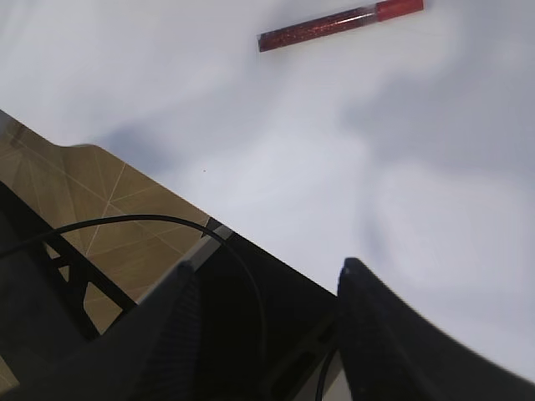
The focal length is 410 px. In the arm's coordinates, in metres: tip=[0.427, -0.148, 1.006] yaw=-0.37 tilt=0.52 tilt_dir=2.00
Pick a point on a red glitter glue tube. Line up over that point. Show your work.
Red glitter glue tube: at (359, 17)
Going straight down, the gripper lands at: (363, 197)
Offset right in the picture ≈ -0.006 m
Offset up in the picture ≈ 0.139 m
Picture right, in the arm's axes = (cos(yaw), sin(yaw)) = (cos(-0.37), sin(-0.37)) = (0.932, -0.362)
Picture up, in the arm's axes = (-sin(yaw), cos(yaw)) = (0.362, 0.932)
Move = offset right × picture right + offset up × picture up = -0.006 × (0.932, -0.362) + 0.139 × (0.362, 0.932) = (0.045, 0.132) m
Goal = tip + move = (0.427, -0.148) + (0.045, 0.132) = (0.472, -0.016) m
Distance to move = √(0.045² + 0.132²) = 0.139 m
Lined up before moving (within 0.02 m)? 0.139 ≥ 0.02, so no
